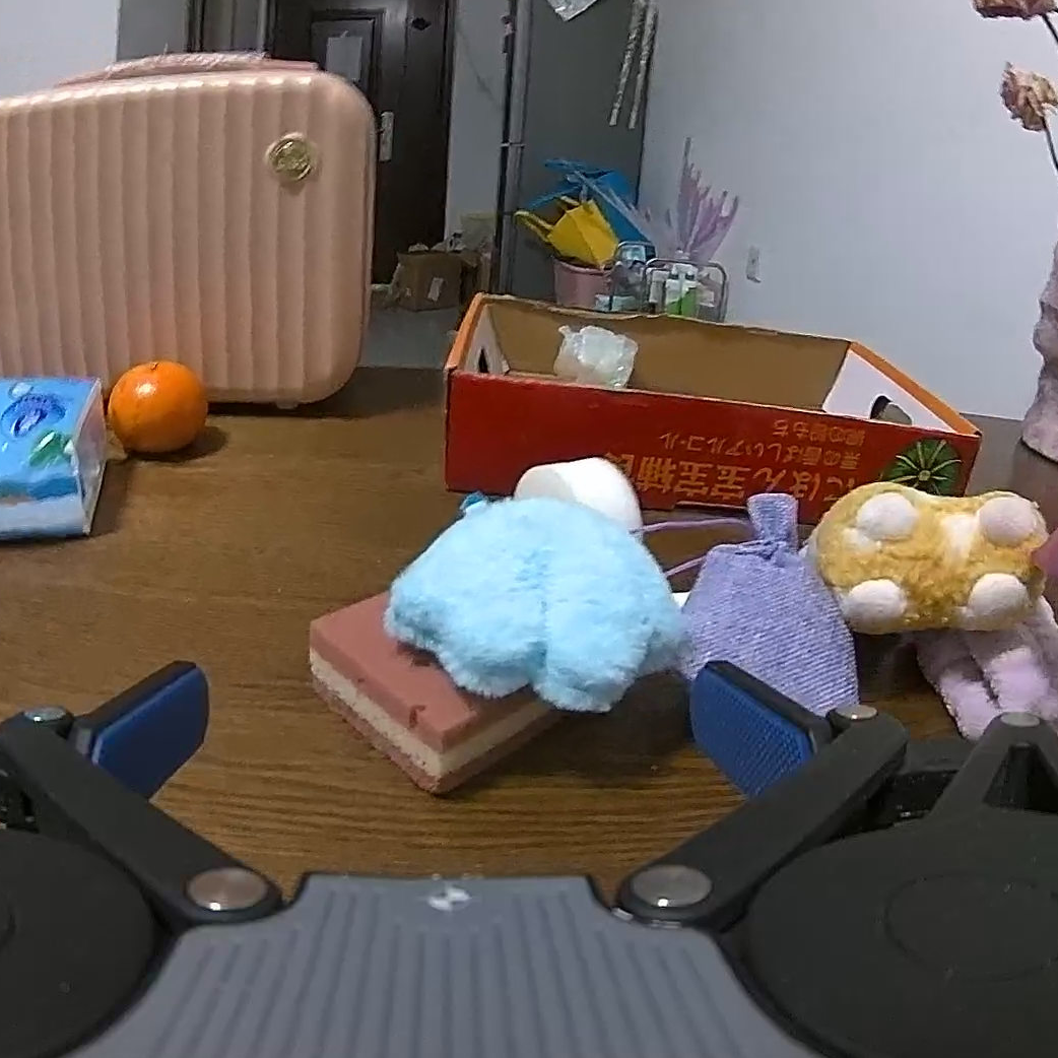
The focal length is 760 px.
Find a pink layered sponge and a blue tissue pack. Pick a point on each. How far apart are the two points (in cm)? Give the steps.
Pink layered sponge: pixel (396, 698), depth ~ 22.4 cm
Blue tissue pack: pixel (1, 459), depth ~ 32.5 cm
Offset across the image ~ 21.7 cm
Depth offset = 32.5 - 22.4 = 10.1 cm
Straight-line distance = sqrt(offset across the image**2 + depth offset**2) = sqrt(21.7**2 + 10.1**2) = 23.9 cm
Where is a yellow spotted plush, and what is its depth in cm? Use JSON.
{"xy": [910, 560], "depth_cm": 24.5}
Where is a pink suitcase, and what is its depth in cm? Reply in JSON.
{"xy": [171, 207], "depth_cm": 45.0}
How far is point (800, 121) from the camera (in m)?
1.516
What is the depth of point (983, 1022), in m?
0.034
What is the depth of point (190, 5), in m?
2.897
